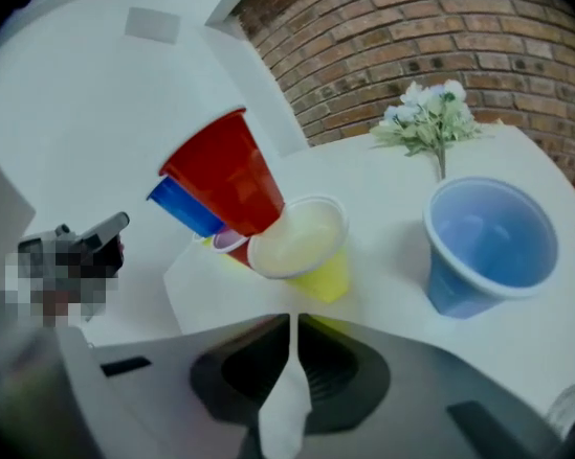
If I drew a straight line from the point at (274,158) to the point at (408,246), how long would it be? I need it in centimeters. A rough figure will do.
approximately 63 centimeters
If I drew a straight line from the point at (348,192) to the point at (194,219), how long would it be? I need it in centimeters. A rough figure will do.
approximately 21 centimeters
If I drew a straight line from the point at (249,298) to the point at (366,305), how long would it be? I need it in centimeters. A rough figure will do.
approximately 13 centimeters
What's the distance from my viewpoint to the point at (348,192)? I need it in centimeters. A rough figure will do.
approximately 23 centimeters
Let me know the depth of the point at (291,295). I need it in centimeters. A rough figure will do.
approximately 16 centimeters
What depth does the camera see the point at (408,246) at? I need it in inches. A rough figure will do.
approximately 5 inches
